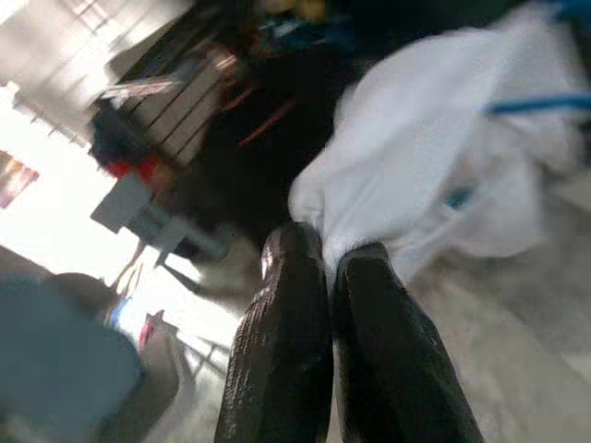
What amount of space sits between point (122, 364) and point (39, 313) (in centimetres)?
23.1

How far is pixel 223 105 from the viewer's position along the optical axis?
30.44 inches

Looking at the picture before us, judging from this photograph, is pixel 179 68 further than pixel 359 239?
Yes

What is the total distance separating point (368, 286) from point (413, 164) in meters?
0.048

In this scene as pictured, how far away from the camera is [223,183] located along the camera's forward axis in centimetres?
81.7

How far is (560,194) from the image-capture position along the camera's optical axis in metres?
0.926

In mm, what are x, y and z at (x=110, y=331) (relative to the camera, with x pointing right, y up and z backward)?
(-462, -276, -912)

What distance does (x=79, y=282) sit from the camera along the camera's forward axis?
95.1cm

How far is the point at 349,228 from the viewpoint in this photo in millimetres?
87

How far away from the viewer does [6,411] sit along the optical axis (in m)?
0.861

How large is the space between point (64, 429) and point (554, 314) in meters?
1.152

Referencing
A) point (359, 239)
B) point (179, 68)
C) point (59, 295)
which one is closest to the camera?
point (359, 239)

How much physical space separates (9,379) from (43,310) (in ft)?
0.550

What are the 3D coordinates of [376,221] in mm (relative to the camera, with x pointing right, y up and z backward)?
(19, 0, -90)

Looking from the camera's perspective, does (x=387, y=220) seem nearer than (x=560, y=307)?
Yes

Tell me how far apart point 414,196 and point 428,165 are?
0.013 meters

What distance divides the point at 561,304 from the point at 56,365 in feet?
3.799

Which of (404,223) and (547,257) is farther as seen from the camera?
(547,257)

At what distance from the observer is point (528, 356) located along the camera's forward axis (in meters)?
0.771

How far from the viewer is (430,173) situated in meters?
0.102

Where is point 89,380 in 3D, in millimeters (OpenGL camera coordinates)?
(-503, -387, -889)

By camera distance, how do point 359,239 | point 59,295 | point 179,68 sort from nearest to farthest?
point 359,239 < point 179,68 < point 59,295

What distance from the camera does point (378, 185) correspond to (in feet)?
0.319
